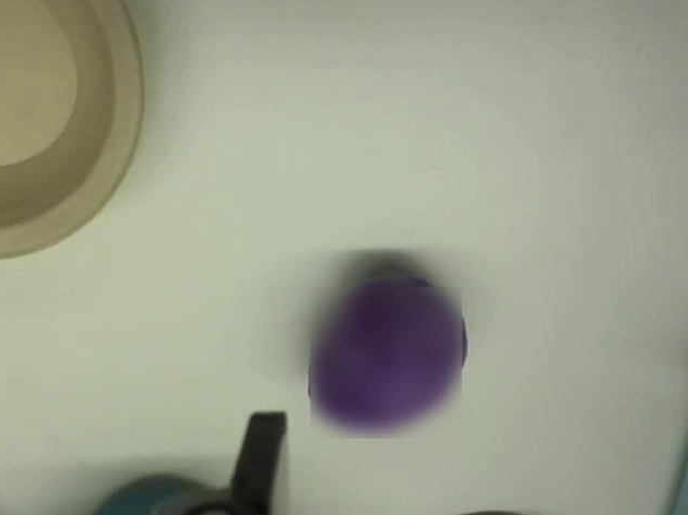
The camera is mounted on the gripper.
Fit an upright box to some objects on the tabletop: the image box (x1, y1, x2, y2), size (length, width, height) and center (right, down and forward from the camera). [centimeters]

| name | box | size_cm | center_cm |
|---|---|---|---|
| purple round object | [310, 276, 467, 430] | [7.7, 5.3, 7.2] | [1.7, 4.0, 39.1] |

